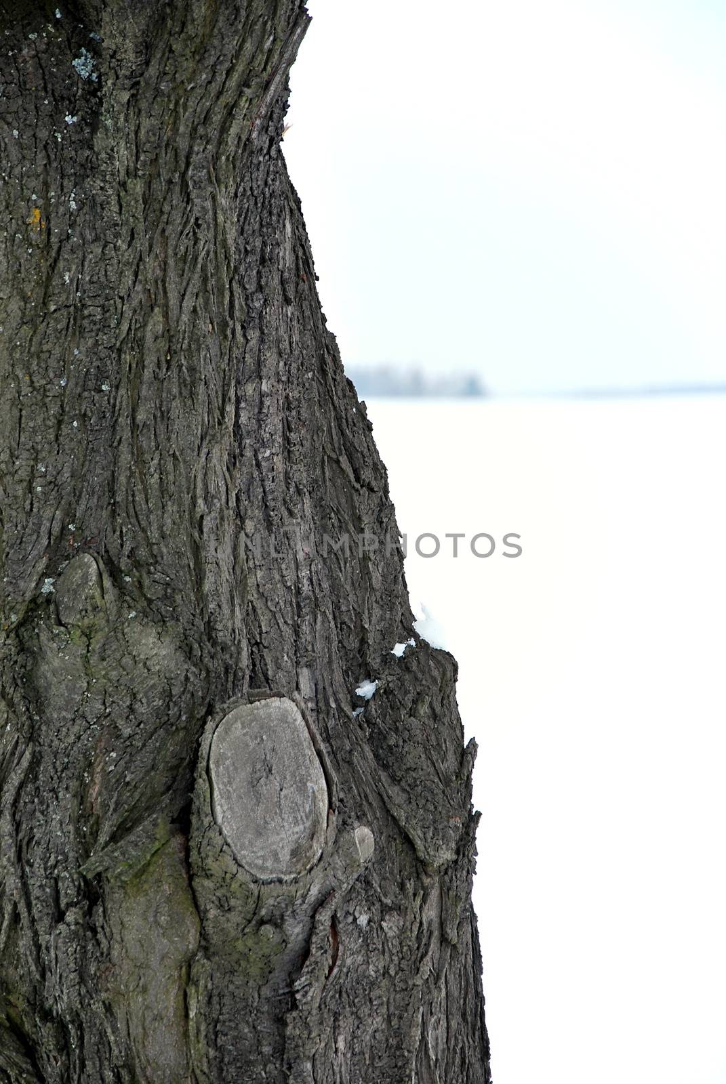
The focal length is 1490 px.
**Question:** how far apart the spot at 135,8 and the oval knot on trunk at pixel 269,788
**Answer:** 0.575 m

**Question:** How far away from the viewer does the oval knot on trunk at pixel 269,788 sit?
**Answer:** 1.081 m

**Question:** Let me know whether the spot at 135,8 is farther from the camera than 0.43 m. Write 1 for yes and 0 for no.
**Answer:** 1

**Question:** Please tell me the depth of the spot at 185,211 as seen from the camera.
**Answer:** 1.136 m

